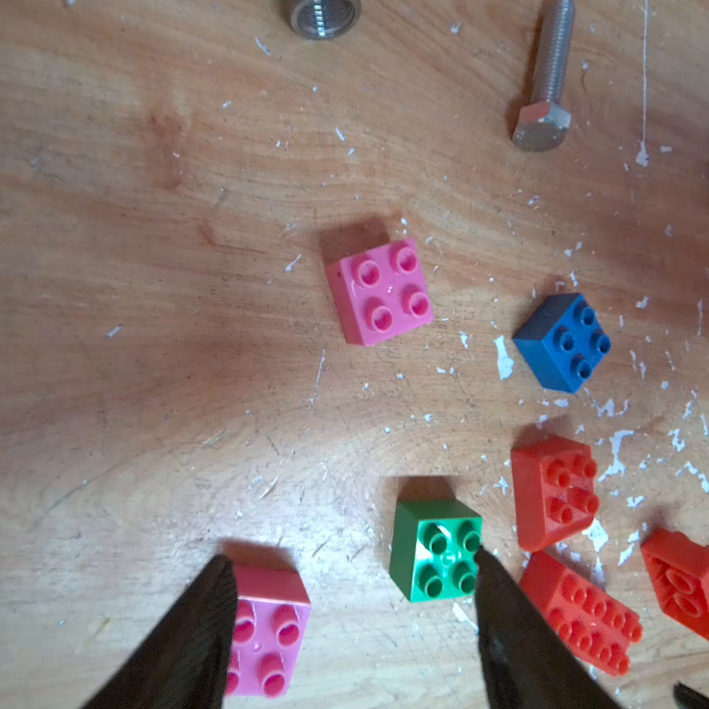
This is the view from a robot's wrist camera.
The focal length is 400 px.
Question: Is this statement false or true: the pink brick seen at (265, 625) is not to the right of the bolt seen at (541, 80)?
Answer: True

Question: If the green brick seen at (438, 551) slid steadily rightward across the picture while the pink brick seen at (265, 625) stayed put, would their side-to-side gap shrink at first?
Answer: No

